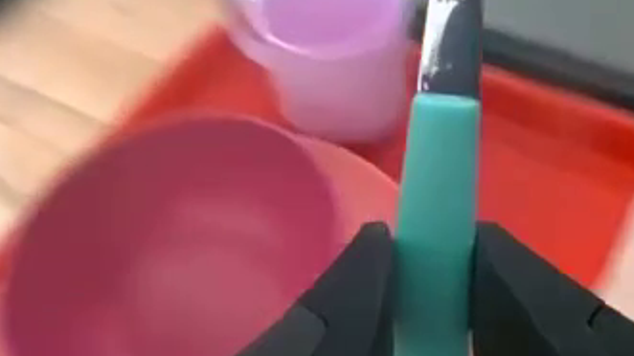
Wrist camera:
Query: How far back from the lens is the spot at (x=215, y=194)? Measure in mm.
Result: 326 mm
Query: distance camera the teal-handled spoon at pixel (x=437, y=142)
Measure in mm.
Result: 98 mm
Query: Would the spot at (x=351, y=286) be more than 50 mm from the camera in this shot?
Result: Yes
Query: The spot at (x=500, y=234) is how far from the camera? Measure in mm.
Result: 98 mm
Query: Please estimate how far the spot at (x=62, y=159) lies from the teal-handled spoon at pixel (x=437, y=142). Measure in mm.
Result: 371 mm
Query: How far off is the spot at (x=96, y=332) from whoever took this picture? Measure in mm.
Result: 293 mm
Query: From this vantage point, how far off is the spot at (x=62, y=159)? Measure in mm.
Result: 420 mm
